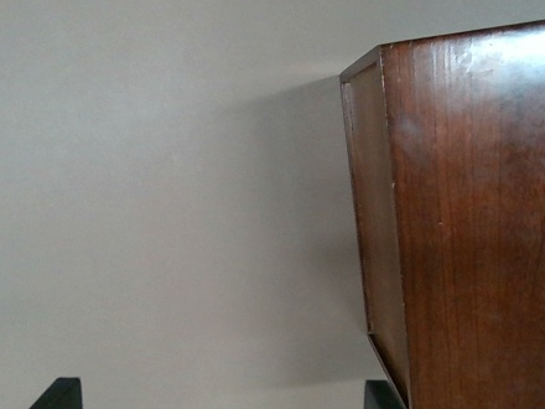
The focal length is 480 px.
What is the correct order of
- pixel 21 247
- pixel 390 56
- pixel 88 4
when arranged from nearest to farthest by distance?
1. pixel 390 56
2. pixel 88 4
3. pixel 21 247

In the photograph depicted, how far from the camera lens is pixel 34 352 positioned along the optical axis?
0.64m

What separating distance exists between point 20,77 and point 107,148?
0.450 ft

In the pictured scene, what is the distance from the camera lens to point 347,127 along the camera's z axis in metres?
0.59

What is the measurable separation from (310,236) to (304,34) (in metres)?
0.25

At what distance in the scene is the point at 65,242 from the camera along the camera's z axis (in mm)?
623

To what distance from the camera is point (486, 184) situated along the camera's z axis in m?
0.41

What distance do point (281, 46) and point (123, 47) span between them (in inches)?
7.65

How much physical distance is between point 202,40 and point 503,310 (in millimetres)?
442

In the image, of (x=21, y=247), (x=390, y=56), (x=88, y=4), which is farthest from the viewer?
(x=21, y=247)

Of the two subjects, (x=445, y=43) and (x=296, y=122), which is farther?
(x=296, y=122)

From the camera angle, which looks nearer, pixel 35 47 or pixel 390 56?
pixel 390 56

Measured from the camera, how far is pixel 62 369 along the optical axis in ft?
2.13

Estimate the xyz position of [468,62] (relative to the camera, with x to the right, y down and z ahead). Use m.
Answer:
(0.156, -0.113, 0.393)

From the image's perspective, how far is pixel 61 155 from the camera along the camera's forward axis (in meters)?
0.61

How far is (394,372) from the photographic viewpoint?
0.50 m

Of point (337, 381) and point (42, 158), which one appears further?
point (337, 381)

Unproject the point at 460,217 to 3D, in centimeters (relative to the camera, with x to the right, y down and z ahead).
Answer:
(15.8, 1.1, 41.0)

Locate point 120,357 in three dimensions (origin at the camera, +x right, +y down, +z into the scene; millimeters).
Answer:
(-210, 212, 647)

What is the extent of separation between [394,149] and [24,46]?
472 mm

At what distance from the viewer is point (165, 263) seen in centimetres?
62.9

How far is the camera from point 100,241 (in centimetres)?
62.3

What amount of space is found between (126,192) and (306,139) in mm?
240
